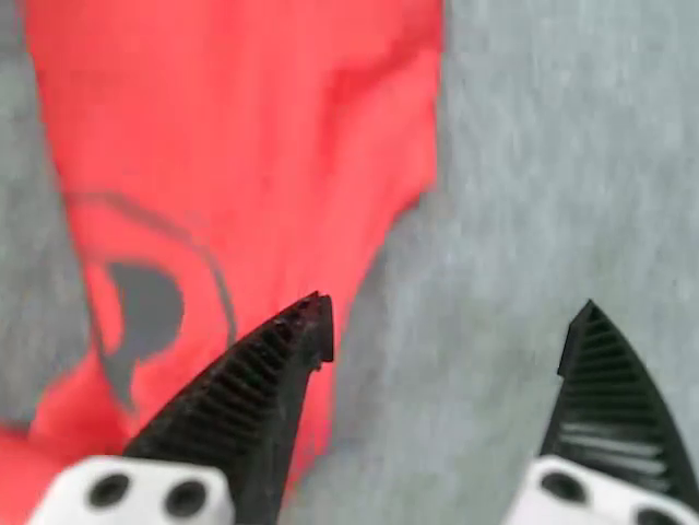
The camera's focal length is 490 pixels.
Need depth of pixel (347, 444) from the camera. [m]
Around 0.231 m.
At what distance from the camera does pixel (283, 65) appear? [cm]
Around 17.8 cm.
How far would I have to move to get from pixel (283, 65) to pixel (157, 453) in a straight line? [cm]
Around 13.9 cm.
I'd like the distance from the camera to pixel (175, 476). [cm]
Around 7.4 cm.
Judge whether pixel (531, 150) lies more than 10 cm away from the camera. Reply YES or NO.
YES.
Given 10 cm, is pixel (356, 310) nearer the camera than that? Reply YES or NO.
NO.
